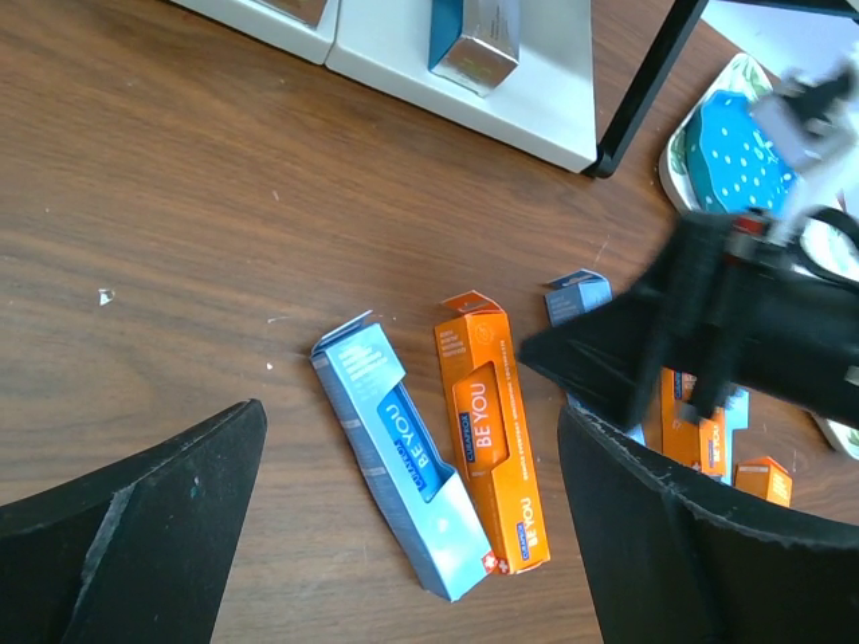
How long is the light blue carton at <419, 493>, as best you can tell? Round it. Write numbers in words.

seventeen centimetres

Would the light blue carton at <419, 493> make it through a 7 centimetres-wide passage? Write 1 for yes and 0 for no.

1

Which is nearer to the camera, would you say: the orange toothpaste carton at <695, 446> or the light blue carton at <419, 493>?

the light blue carton

